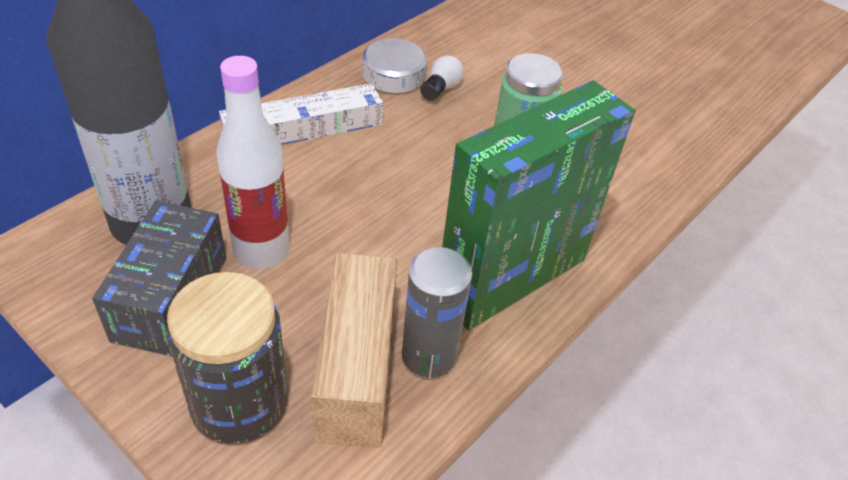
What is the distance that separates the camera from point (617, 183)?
93.5 cm

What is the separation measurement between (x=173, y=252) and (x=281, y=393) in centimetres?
17.4

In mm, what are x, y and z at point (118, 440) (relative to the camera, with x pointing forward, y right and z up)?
(669, -264, -173)

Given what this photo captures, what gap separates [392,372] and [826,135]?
1922mm

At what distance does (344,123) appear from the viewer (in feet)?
3.121

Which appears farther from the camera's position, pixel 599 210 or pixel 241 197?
pixel 599 210

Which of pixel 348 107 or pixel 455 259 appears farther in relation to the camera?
pixel 348 107

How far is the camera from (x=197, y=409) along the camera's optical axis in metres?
0.637

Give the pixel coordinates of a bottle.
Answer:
(251, 171)

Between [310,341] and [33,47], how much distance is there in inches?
26.66

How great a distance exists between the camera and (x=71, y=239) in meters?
0.815

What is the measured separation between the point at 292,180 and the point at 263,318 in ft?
1.083

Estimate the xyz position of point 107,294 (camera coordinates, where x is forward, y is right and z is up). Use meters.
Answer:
(0.685, -0.280, -0.048)

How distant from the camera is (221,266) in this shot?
31.51 inches

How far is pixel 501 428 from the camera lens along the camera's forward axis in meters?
1.497

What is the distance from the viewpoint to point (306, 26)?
1496 mm

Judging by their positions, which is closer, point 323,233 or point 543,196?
point 543,196

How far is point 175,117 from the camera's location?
4.501 ft
